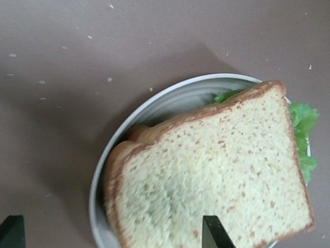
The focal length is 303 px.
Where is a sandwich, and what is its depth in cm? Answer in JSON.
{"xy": [211, 190], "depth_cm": 20.4}
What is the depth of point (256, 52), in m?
0.254
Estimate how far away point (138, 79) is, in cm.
23.4
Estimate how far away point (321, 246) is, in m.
0.346
